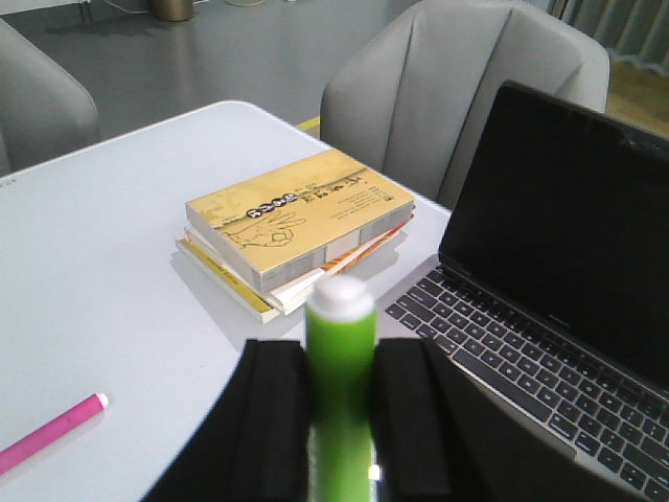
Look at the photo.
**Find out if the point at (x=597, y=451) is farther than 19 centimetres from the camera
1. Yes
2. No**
1

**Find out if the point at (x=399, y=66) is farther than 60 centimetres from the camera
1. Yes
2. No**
1

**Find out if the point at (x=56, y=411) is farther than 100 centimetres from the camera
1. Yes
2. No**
2

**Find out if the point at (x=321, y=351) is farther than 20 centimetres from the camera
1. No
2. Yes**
1

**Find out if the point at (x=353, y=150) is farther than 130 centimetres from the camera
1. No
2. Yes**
1

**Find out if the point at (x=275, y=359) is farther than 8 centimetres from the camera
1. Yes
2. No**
1

